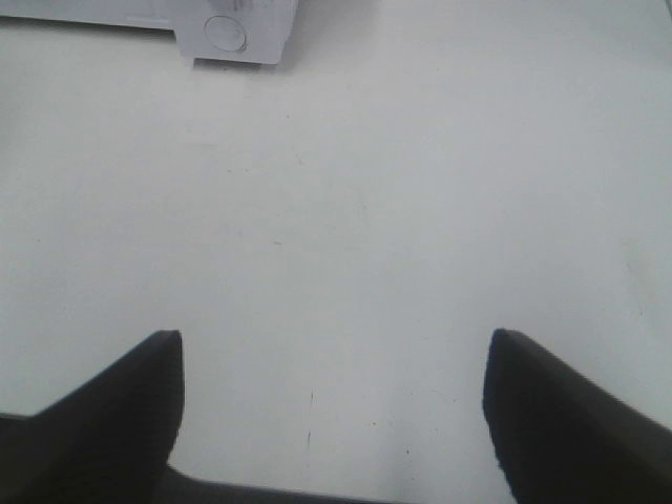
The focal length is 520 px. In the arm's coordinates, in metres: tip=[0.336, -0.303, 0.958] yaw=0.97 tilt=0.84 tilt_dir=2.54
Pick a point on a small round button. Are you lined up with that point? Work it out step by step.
Small round button: at (225, 32)
Spot straight below the gripper: (324, 455)
Error right in the image ≈ -0.088 m
Error up in the image ≈ 0.336 m
Image right, in the arm's axes = (cos(yaw), sin(yaw)) = (cos(0.97), sin(0.97)) = (0.565, 0.825)
Image up, in the arm's axes = (-sin(yaw), cos(yaw)) = (-0.825, 0.565)
Move = error right * image right + error up * image up = -0.088 * (0.565, 0.825) + 0.336 * (-0.825, 0.565) = (-0.327, 0.117) m
New position = tip + move = (0.336, -0.303) + (-0.327, 0.117) = (0.009, -0.186) m
Length of the move = sqrt((-0.327)^2 + 0.117^2) = 0.347 m
Lined up (within 0.02 m)? 0.347 >= 0.02, so no
